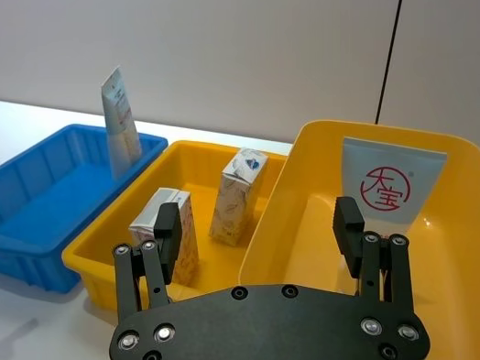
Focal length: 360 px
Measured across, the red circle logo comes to 37 mm.
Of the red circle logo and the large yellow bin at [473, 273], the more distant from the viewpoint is the large yellow bin.
